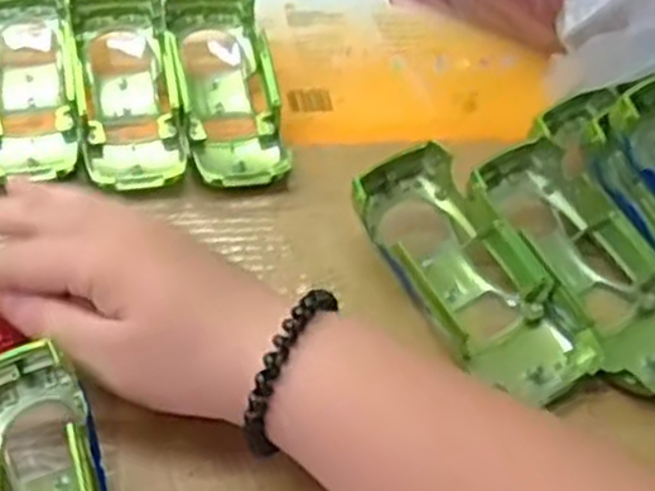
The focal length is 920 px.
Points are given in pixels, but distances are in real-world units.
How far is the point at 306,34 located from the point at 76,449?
1.125 ft

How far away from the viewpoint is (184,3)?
1.748 feet

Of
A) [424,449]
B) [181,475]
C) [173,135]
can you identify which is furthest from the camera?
[173,135]

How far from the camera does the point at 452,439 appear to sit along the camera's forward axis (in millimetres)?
312

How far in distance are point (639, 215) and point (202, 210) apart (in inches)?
8.16

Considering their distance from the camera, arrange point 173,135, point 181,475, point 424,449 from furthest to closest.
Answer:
point 173,135
point 181,475
point 424,449

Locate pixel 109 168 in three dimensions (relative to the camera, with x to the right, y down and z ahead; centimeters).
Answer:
(-11.3, -4.0, 46.8)

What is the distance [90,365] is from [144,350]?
0.085ft

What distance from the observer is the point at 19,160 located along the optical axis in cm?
46.2

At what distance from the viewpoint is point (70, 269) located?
13.73 inches

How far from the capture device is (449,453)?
1.022 ft

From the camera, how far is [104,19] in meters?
0.52

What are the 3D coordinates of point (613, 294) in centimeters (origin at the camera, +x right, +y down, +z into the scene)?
(13.5, 2.4, 45.5)

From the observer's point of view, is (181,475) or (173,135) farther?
(173,135)

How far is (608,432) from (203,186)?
0.22m

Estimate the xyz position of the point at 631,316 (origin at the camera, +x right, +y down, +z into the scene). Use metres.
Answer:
(0.141, 0.034, 0.446)

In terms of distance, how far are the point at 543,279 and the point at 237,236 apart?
0.480 feet

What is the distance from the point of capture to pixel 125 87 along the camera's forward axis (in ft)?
1.70

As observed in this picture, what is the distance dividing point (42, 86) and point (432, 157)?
0.22m

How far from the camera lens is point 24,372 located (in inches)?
13.83

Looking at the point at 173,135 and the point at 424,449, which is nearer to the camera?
the point at 424,449

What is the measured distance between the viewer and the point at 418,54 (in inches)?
22.90
